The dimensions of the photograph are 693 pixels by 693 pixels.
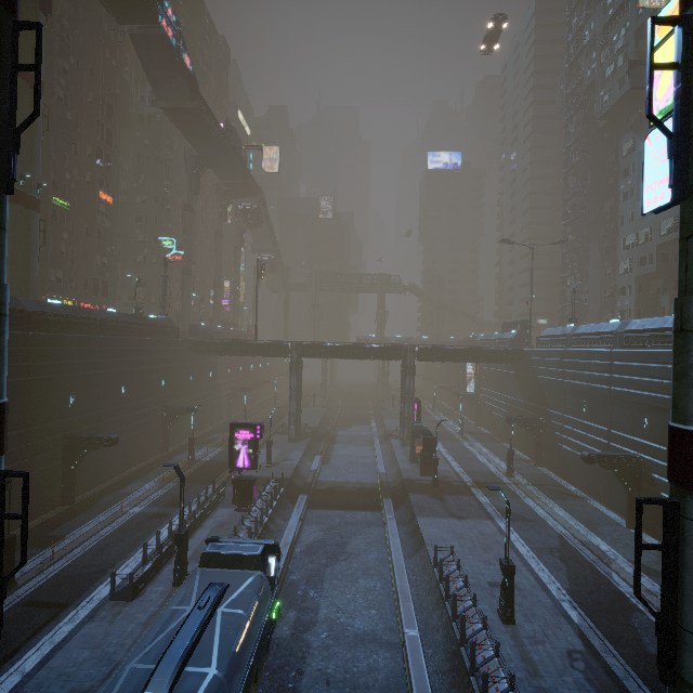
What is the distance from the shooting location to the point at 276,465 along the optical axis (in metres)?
33.4

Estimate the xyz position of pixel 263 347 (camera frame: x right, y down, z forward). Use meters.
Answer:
(-9.85, 0.06, 41.22)

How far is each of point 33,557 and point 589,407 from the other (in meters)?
38.4

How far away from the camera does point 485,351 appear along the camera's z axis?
3991cm

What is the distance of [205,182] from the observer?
6906cm

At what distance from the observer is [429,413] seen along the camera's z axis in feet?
207

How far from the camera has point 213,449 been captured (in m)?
37.7

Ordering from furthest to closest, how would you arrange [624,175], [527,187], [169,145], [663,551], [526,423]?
[527,187] > [169,145] > [624,175] > [526,423] > [663,551]

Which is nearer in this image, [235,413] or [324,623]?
[324,623]

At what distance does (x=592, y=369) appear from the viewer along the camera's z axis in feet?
91.6

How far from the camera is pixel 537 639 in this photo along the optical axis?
14.0 meters

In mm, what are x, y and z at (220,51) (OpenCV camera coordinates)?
(-26440, -61845, 72625)

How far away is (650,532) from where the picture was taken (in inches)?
878

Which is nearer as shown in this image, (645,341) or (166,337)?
(645,341)

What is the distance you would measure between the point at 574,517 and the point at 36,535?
113 feet

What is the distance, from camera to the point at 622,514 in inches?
973

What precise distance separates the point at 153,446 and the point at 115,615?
2279 centimetres

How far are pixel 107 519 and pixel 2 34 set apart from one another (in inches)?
976

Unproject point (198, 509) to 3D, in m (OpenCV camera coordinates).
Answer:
(-10.11, 11.15, 23.70)

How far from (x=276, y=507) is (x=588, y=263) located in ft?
167

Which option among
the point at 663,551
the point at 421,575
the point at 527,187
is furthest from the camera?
the point at 527,187

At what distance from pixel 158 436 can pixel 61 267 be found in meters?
19.7

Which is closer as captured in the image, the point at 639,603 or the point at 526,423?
the point at 639,603
